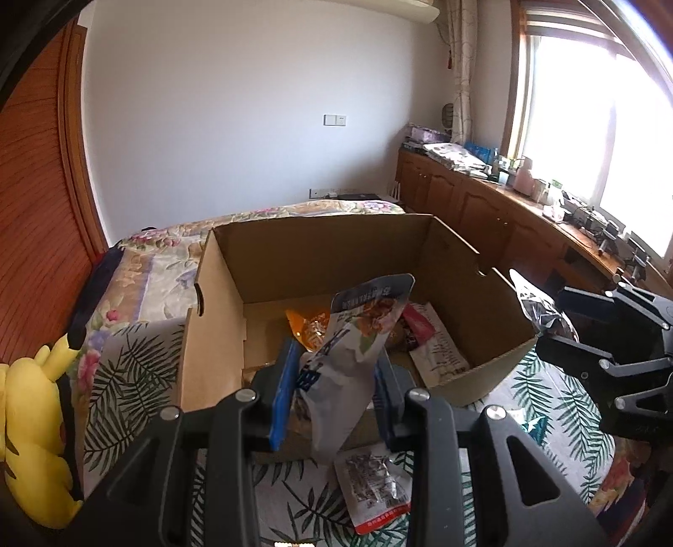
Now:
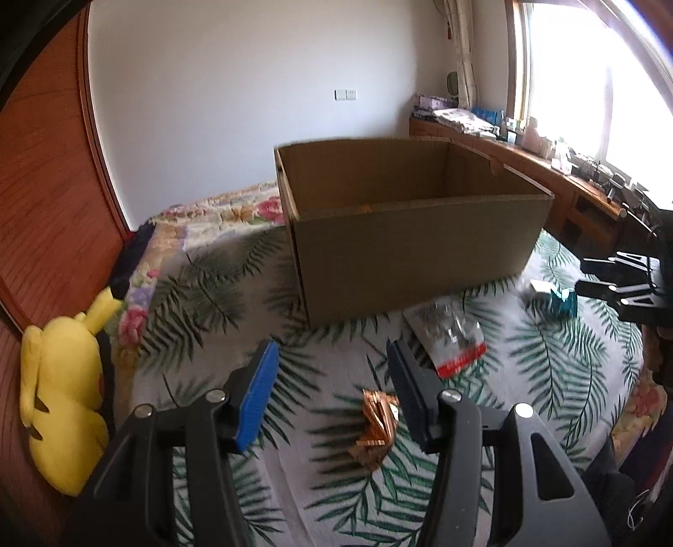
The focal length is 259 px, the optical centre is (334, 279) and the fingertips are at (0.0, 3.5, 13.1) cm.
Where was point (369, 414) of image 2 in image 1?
out of view
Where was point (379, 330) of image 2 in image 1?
[304, 476]
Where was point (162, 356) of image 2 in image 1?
[104, 456]
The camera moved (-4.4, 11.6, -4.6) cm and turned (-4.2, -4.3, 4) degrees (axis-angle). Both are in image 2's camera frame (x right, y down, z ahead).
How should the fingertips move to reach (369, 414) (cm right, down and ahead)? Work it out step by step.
Match in image 1: out of view, so can't triangulate
Depth ≈ 16.4 cm
Right of the camera ≈ 2.5 cm
Down from the camera ≈ 9.5 cm
Offset = (right, down, depth) − fingertips = (2.5, 9.5, 16.4) − (0.0, 3.5, 13.1) = (2.5, 6.0, 3.3) cm
Between the fingers? no
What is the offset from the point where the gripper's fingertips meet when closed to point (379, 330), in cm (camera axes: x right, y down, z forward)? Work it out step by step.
Match in image 1: (304, 476)
Lens distortion: too large to triangulate
Depth ≈ 24.2 cm
Right of the camera = (x − centre x) × depth / focal length = (379 − 334) × 24.2 / 259 = 4.2 cm
Down from the camera = (y − centre y) × depth / focal length = (330 − 279) × 24.2 / 259 = 4.8 cm
Offset = (right, down, depth) − fingertips = (4.2, 4.8, 24.2) − (0.0, 3.5, 13.1) = (4.2, 1.3, 11.1) cm
Between the fingers? no
